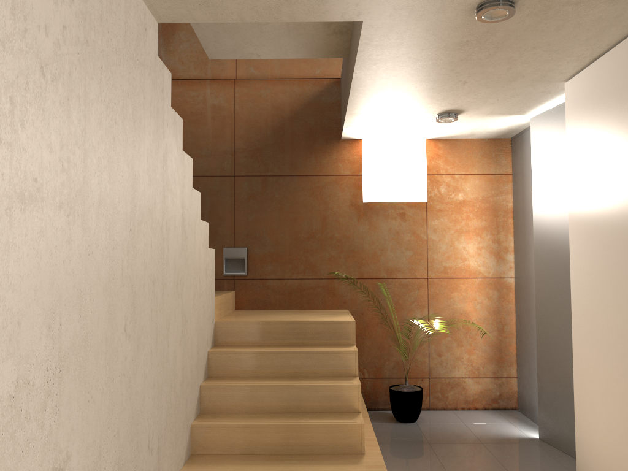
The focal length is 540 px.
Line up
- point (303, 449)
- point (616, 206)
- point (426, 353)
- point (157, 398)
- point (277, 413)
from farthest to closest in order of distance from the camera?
point (426, 353), point (277, 413), point (303, 449), point (616, 206), point (157, 398)

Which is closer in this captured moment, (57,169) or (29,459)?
(29,459)

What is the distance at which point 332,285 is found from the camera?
5070 mm

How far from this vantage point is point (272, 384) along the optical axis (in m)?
3.56

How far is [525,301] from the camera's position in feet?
15.7

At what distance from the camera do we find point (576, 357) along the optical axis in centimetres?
339

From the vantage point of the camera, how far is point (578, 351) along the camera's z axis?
133 inches

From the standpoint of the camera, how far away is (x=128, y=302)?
7.28 ft

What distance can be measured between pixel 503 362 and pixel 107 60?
4.33 meters

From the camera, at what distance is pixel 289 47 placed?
3711 mm

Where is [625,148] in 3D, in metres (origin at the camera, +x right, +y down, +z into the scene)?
(1.63, -0.45, 2.84)

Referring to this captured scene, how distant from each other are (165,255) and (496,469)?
8.37 ft

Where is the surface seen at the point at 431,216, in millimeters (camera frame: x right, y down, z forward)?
(1100, -181, 5094)

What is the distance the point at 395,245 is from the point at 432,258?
0.36 m

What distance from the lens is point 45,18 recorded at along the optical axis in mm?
1554

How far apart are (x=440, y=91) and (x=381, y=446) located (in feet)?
8.50

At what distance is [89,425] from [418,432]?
3.12m

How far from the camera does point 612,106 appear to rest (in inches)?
117

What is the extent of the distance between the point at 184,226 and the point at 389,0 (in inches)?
65.1

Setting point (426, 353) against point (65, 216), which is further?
point (426, 353)

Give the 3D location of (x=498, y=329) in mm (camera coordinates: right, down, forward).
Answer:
(1706, 866, 5036)

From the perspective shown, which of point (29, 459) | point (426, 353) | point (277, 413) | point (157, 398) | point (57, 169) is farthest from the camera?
point (426, 353)

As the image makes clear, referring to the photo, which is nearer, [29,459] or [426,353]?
[29,459]
